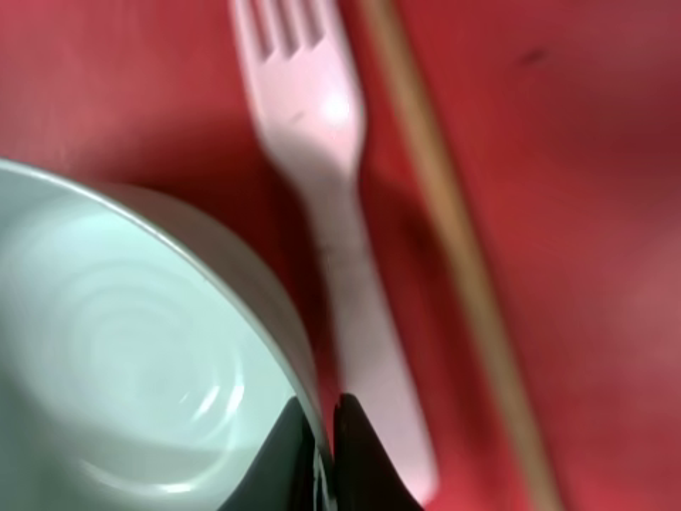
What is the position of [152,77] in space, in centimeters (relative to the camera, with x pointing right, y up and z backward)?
(-4.7, 4.4, -11.3)

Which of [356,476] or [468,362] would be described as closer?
[356,476]

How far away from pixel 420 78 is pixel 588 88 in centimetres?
4.5

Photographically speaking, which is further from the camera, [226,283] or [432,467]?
[432,467]

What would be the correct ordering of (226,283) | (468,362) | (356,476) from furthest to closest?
(468,362) → (226,283) → (356,476)

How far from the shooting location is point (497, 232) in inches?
5.12

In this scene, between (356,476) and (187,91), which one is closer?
(356,476)

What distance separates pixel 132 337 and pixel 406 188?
82 millimetres

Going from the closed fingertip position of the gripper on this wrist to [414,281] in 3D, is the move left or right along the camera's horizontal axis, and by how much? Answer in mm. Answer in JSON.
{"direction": "right", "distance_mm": 25}

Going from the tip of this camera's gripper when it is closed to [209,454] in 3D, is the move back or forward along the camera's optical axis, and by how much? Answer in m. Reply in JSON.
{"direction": "forward", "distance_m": 0.029}

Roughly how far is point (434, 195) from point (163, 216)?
70 mm

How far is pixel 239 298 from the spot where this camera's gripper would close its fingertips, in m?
0.033

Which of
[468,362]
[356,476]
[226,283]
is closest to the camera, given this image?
[356,476]

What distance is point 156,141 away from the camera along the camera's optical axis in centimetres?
11.7

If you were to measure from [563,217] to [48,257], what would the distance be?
0.136 m

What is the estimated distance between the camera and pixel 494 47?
11.7 centimetres

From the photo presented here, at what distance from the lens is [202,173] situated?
0.120 m

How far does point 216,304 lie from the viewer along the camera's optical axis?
115mm

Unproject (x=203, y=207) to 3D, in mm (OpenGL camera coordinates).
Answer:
(-36, 13, -121)

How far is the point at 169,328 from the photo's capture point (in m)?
0.116

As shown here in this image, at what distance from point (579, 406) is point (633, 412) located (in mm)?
19

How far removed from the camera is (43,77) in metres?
0.111

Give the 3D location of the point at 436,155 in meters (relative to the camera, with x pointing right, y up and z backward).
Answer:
(0.025, 0.027, -0.123)

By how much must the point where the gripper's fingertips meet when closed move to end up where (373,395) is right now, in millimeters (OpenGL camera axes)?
(14, -8, -44)

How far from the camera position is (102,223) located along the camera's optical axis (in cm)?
10.8

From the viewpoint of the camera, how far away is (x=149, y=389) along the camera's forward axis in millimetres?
120

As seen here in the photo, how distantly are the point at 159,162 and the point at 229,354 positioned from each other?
0.053 meters
